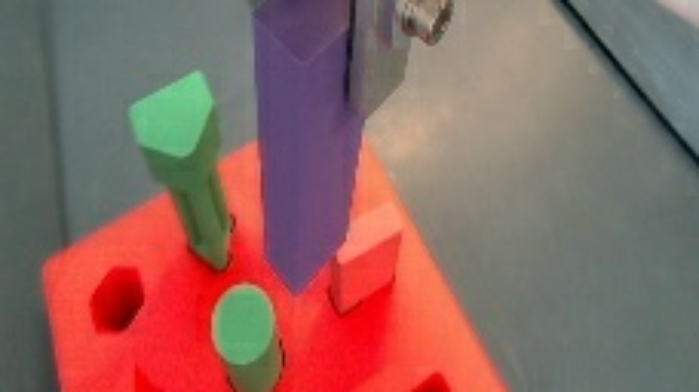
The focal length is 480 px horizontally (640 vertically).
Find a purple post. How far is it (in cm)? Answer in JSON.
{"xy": [308, 133], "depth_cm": 14.3}
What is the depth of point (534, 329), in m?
0.339
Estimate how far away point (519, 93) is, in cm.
43.5
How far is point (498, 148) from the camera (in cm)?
40.8
